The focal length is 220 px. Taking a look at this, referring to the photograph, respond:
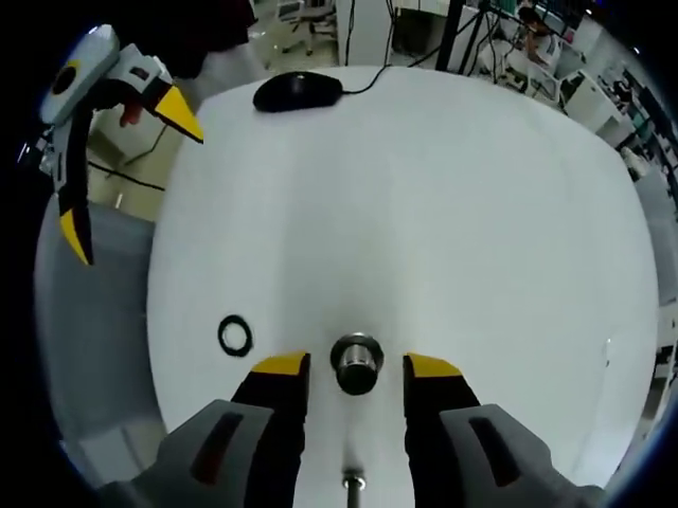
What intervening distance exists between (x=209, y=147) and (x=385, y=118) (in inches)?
8.38

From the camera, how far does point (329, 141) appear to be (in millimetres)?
203

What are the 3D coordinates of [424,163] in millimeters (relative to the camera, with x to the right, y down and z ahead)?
(75, -92, 193)

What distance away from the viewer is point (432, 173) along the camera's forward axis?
190mm

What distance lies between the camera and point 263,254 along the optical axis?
0.176 m

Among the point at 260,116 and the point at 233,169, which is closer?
the point at 233,169

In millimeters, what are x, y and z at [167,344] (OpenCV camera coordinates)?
(-177, 85, 158)

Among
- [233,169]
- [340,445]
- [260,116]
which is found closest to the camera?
[340,445]

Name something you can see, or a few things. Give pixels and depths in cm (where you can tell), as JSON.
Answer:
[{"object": "large silver upright bolt", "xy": [356, 363], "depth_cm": 9.3}, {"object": "small silver upright bolt", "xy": [354, 485]}]

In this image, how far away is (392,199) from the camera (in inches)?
7.25

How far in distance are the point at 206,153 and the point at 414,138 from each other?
0.793 feet

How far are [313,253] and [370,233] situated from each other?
0.048 metres

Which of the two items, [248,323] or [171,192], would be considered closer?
[248,323]

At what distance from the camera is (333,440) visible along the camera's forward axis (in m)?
0.136

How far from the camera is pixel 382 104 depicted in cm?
21.7

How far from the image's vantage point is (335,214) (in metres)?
0.182

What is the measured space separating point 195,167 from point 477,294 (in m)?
0.323

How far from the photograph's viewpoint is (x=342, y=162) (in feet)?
0.643
